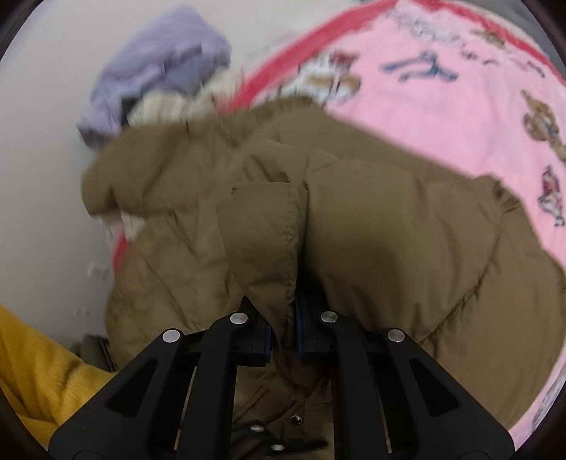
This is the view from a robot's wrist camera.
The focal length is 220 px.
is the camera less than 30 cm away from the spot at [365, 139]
yes
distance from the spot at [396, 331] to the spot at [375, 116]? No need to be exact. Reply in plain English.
Straight-line distance, the spot at [396, 331] to the spot at [375, 116]: 35 cm.
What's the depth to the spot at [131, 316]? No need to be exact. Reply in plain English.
The spot at [131, 316] lies at roughly 27 cm from the camera.
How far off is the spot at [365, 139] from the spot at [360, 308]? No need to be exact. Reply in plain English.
Going straight from the spot at [360, 308] to the spot at [365, 139] covers 15 cm.
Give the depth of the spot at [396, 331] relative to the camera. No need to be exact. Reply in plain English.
The depth at the spot at [396, 331] is 6 cm.
